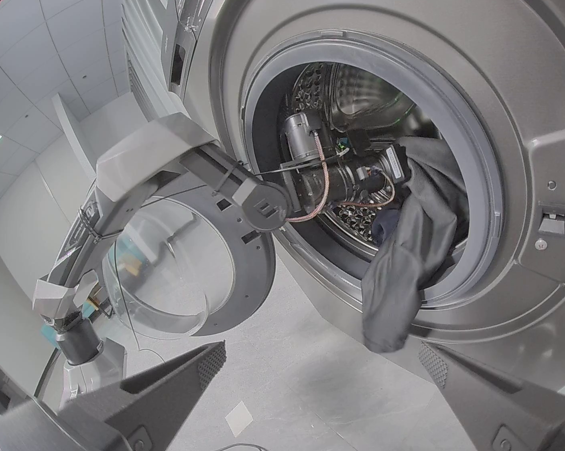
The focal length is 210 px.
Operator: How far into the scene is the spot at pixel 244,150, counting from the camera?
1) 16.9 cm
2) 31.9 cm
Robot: 2
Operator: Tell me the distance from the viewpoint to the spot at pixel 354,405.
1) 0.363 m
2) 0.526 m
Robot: 1
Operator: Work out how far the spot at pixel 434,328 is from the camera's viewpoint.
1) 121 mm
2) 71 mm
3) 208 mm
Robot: 3
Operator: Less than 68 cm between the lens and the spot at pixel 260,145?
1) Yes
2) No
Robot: 1
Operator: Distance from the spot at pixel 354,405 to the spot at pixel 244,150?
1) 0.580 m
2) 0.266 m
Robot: 1
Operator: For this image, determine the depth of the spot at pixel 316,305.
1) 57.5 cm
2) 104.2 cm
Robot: 1
